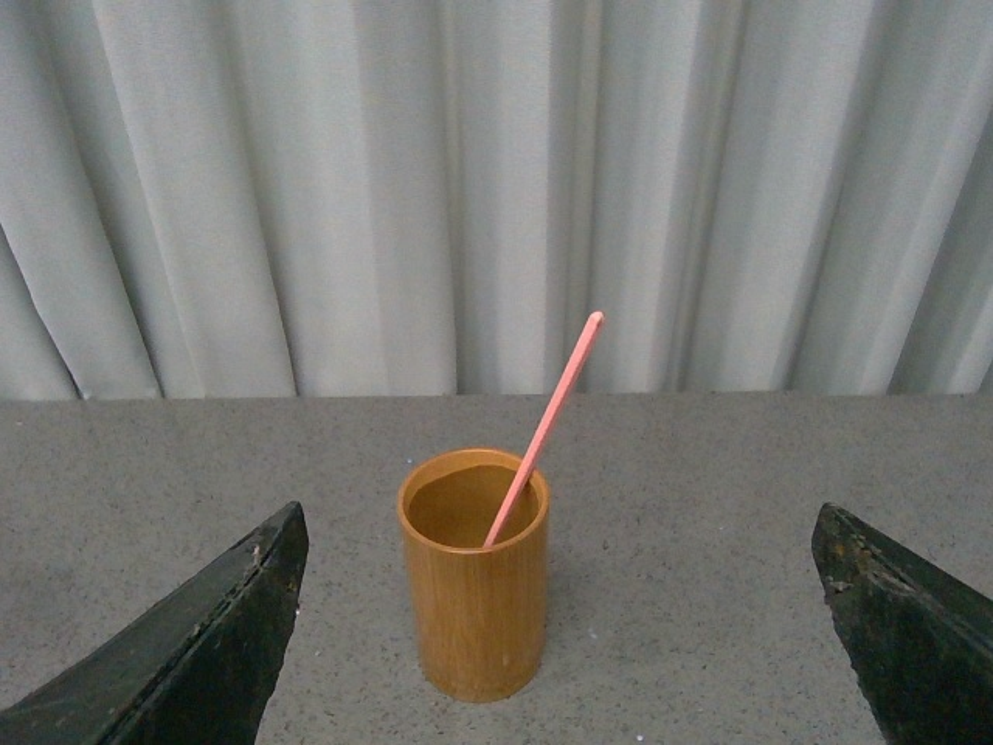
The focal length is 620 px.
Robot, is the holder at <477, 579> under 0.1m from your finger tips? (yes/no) No.
